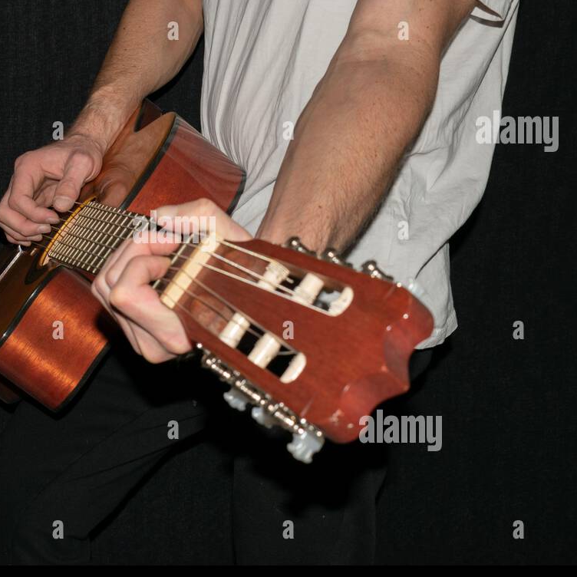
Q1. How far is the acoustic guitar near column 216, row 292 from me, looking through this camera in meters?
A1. 0.857

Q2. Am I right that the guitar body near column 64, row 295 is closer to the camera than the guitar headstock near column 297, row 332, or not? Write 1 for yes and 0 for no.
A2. 0

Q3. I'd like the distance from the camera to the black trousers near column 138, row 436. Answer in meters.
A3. 1.275

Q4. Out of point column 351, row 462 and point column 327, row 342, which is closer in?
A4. point column 327, row 342

